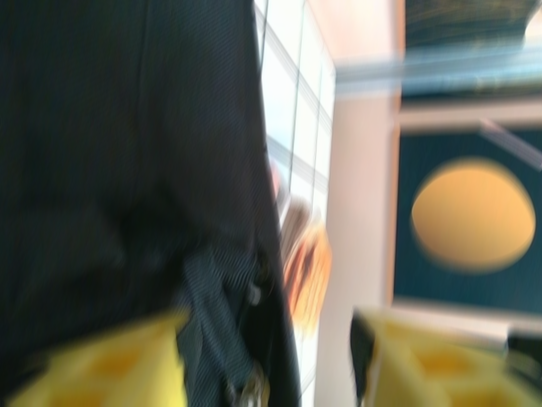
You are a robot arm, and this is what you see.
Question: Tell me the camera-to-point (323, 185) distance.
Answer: 538 mm

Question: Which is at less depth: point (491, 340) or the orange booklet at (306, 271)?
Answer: The orange booklet at (306, 271)

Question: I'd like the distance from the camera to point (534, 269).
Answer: 521 mm

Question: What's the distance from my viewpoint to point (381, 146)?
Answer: 618 mm

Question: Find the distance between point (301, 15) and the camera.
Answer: 392 mm

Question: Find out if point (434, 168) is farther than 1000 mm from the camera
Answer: No

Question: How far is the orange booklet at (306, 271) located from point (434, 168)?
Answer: 351 mm

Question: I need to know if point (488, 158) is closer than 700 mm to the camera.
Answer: Yes

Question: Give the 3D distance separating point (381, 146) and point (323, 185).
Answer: 163 mm

